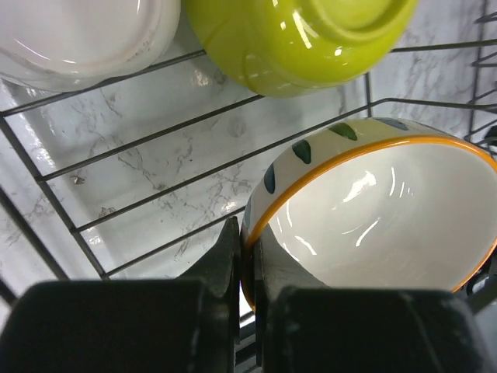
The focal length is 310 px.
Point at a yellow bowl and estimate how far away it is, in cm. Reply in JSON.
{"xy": [283, 48], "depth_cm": 11.1}
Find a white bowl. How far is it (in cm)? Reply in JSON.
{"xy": [60, 46], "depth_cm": 8.7}
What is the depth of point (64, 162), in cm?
15.7
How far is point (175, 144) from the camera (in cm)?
17.9
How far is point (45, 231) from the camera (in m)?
0.17
